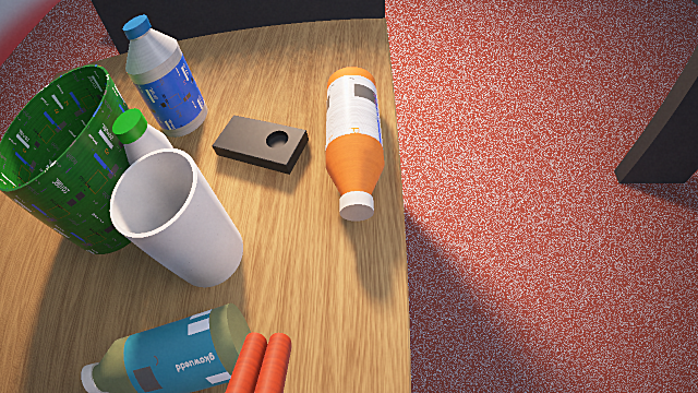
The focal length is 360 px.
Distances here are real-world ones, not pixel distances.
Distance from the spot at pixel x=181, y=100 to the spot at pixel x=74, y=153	0.170 metres
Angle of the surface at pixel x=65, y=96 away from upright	2 deg
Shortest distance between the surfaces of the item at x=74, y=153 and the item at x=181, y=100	0.026 metres
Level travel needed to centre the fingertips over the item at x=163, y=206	0.161 metres
